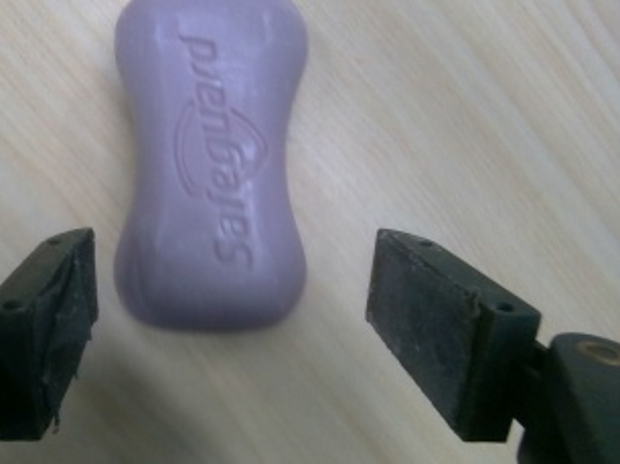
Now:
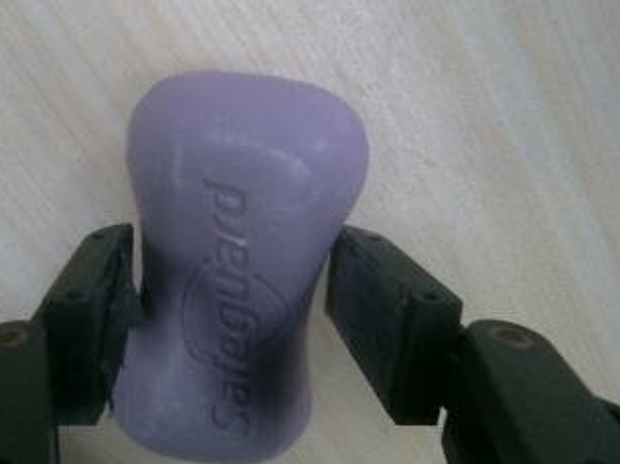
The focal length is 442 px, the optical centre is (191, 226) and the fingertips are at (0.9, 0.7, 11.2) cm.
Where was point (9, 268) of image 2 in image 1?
[14, 197]
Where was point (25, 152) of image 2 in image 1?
[27, 89]
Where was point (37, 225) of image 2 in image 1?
[39, 153]
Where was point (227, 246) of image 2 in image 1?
[205, 89]
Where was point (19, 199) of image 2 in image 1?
[23, 131]
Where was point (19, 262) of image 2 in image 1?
[23, 190]
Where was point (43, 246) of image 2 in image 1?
[45, 170]
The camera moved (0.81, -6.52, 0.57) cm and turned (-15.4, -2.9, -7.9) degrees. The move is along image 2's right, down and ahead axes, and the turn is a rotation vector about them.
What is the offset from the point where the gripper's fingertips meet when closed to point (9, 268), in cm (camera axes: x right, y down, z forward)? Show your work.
In image 1: (14, 197)
Lens distortion: small
With the camera's turn undone = (14, 197) rotated by (15.4, 2.9, 7.9) degrees = (44, 50)
Shift in y = 50 − 268 = -218 px
Pixels from centre = 50 − 226 = -176 px
Depth = (focal length × move down − pixels from centre × move ahead) / shift = (442 × (-6.52) − (-176) × 0.57) / (-218) = (-2881.84 − (-100.32)) / (-218) = -2781.52 / (-218) = 12.8 cm
Right of the camera = (x − centre x) × depth / focal length = (9 − 191) × 12.8 / 442 = -5.3 cm
Down from the camera = (y − centre y) × depth / focal length = (268 − 226) × 12.8 / 442 = 1.2 cm
Offset = (right, down, depth) − fingertips = (-5.3, 1.2, 12.8) − (0.9, 0.7, 11.2) = (-6.2, 0.5, 1.6) cm
Between the fingers? no
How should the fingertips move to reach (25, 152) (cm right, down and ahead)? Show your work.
In image 1: (27, 89)
Lens distortion: small
With the camera's turn undone = (27, 89) rotated by (15.4, 2.9, 7.9) degrees = (63, -76)
Shift in y = -76 − 152 = -228 px
Pixels from centre = -76 − 226 = -302 px
Depth = (focal length × move down − pixels from centre × move ahead) / shift = (442 × (-6.52) − (-302) × 0.57) / (-228) = (-2881.84 − (-172.14)) / (-228) = -2709.7 / (-228) = 11.9 cm
Right of the camera = (x − centre x) × depth / focal length = (25 − 191) × 11.9 / 442 = -4.5 cm
Down from the camera = (y − centre y) × depth / focal length = (152 − 226) × 11.9 / 442 = -2.0 cm
Offset = (right, down, depth) − fingertips = (-4.5, -2.0, 11.9) − (0.9, 0.7, 11.2) = (-5.4, -2.7, 0.7) cm
Between the fingers? no
